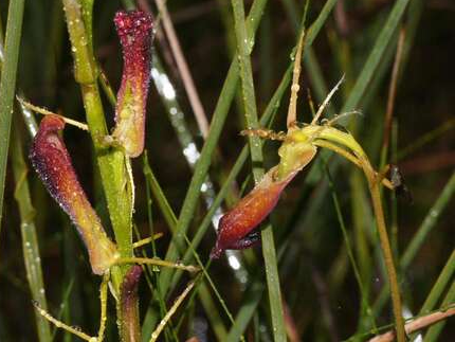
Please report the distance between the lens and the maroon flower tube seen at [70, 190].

22.0 centimeters.

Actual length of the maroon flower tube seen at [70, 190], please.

2.5 centimeters.

